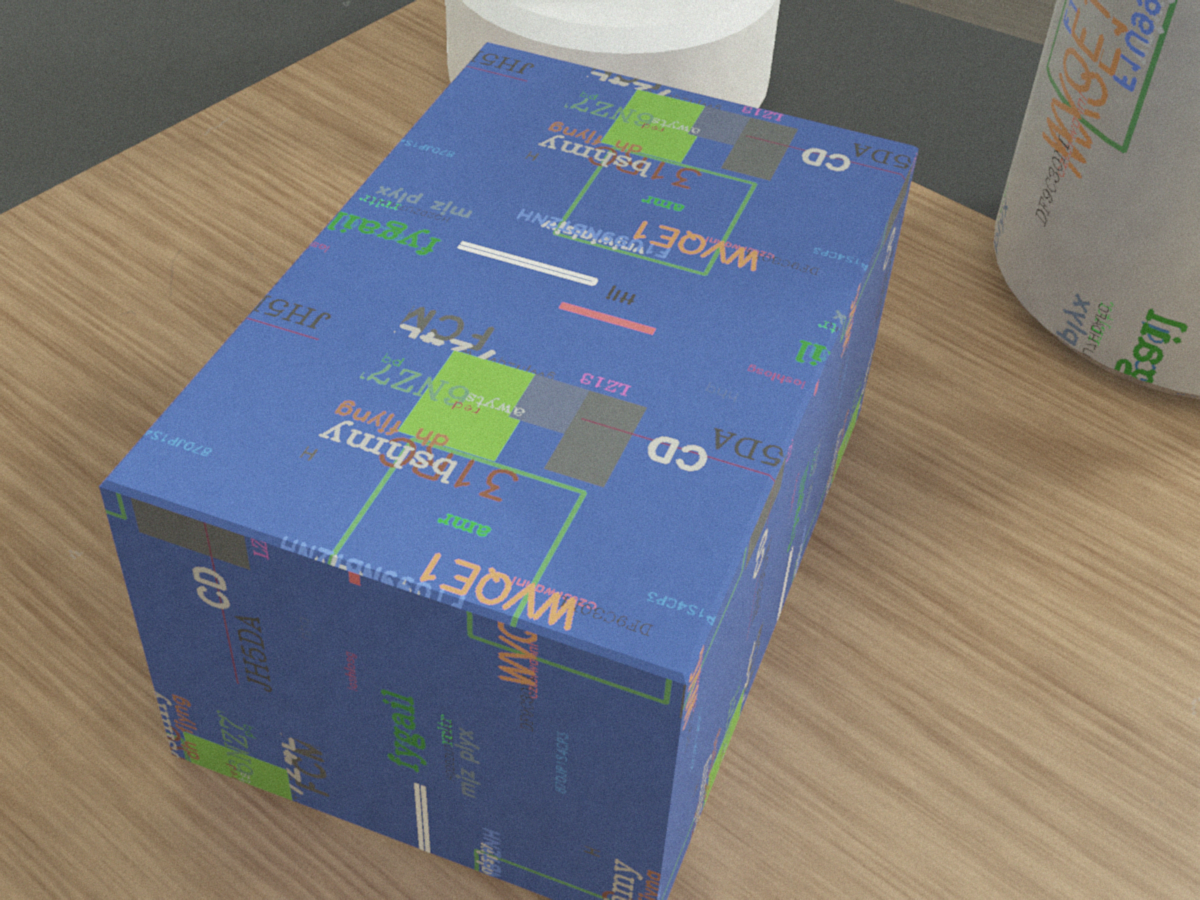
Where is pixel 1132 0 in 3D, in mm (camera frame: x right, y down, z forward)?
(92, -77, 266)

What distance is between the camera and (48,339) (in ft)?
1.010

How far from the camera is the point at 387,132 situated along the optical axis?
364 millimetres

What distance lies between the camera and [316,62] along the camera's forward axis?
38.4 cm

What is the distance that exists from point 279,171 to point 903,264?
142 mm

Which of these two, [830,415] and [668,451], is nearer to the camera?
[668,451]

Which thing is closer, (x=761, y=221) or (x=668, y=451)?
(x=668, y=451)

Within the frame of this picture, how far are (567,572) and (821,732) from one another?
0.078m

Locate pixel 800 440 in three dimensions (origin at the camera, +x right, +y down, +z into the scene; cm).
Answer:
(2.8, -0.1, 21.8)

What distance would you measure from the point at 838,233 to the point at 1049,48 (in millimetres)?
88

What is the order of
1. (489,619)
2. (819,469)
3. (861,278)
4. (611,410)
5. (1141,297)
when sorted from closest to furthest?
(489,619), (611,410), (861,278), (819,469), (1141,297)

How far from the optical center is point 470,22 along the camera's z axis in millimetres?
348

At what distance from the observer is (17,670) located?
0.251 meters

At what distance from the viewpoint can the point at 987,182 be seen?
0.363 meters

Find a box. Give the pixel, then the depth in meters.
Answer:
(517, 471), 0.201 meters

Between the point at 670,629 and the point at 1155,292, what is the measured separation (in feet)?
0.500

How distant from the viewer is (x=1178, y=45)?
10.29 inches

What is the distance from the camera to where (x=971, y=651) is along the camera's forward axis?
0.859 feet
